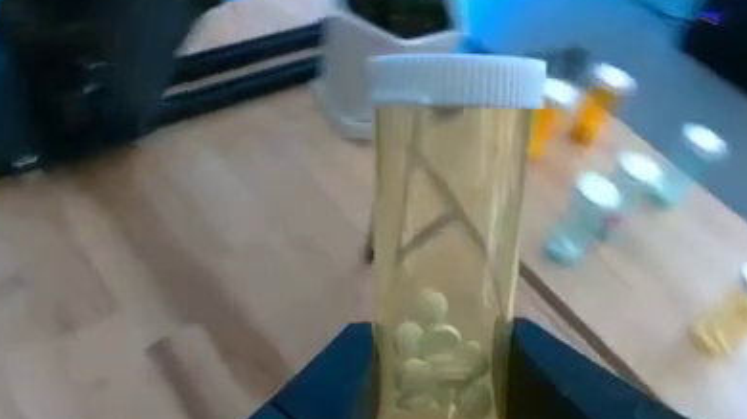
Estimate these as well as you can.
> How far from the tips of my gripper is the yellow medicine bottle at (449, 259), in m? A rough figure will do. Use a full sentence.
The straight-line distance between the gripper tips and the yellow medicine bottle at (449, 259) is 0.02 meters.
